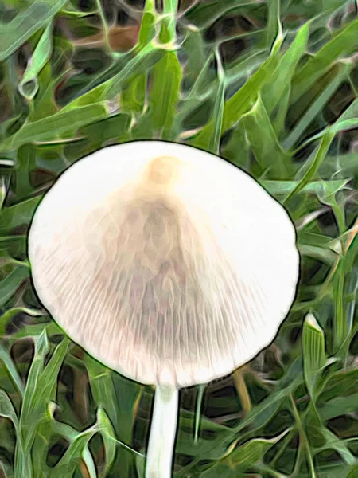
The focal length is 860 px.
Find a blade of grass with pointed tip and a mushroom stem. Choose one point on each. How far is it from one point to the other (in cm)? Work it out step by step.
Blade of grass with pointed tip: at (40, 385), depth ~ 11.1 cm
Mushroom stem: at (162, 433), depth ~ 9.7 cm
Gap in the image plane ~ 1.6 cm
Depth gap = 11.1 - 9.7 = 1.4 cm
Straight-line distance = sqrt(gap in the image plane**2 + depth gap**2) = sqrt(1.6**2 + 1.4**2) = 2.1 cm
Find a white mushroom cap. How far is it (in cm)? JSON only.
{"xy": [165, 260], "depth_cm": 8.5}
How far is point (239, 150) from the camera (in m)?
0.121
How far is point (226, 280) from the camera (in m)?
0.085
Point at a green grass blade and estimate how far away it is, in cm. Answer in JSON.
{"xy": [243, 96], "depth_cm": 11.6}
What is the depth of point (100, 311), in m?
0.087
